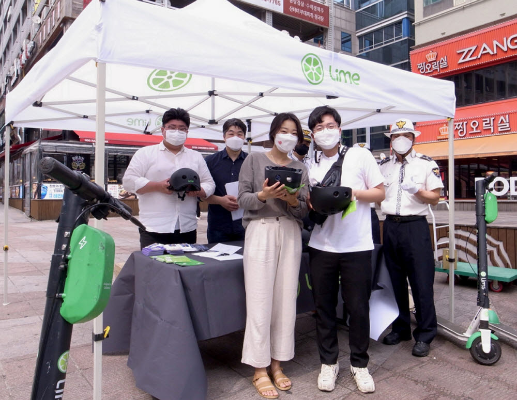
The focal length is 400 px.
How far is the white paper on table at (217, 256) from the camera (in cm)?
292.2
